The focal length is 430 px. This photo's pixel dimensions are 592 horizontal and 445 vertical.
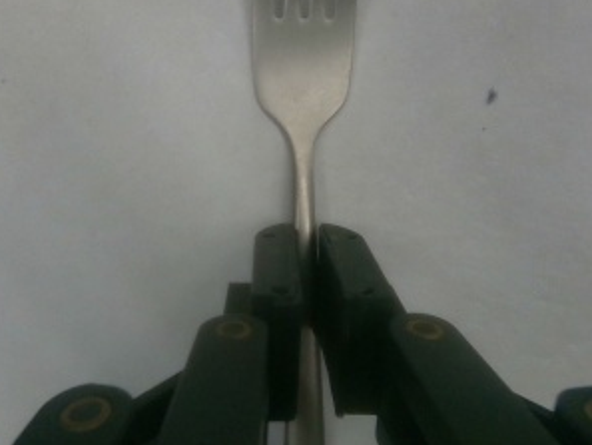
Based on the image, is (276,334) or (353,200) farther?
(353,200)

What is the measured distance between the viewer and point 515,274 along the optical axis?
115mm

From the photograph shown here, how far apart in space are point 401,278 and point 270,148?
0.047 meters

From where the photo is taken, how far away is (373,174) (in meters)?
0.110

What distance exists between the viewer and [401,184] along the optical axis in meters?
0.110

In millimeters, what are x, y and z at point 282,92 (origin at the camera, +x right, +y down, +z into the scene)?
(-3, -29, 97)

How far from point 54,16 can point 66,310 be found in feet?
0.235

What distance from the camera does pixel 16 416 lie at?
10.8 centimetres

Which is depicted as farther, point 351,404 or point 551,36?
point 551,36

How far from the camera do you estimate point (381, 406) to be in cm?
6.9

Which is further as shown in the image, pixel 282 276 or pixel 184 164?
pixel 184 164

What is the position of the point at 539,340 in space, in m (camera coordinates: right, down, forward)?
(0.064, 0.031, 0.118)

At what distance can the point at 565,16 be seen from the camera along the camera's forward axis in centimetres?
11.0

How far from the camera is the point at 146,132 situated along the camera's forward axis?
104 mm

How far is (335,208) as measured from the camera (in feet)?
0.355

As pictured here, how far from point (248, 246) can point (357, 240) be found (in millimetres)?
32

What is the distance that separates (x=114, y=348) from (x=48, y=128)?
0.188ft

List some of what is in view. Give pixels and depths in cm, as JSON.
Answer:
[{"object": "fork", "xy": [303, 58], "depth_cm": 8.9}]
